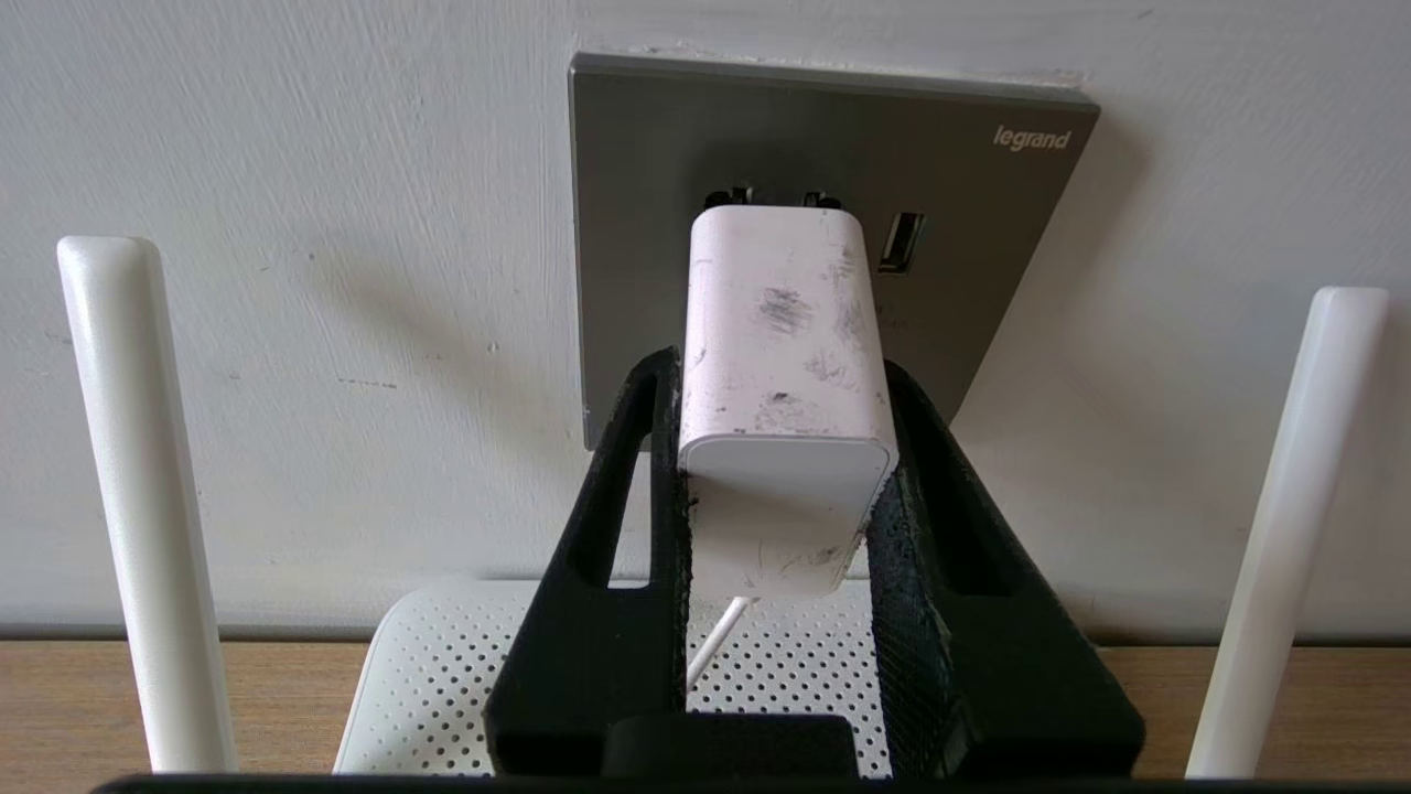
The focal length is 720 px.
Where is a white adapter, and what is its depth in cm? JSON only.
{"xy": [786, 404], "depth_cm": 9.8}
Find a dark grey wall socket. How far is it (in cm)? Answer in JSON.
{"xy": [943, 158], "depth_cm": 12.3}
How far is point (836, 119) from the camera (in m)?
0.117
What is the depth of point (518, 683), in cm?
7.2
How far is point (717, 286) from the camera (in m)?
0.111
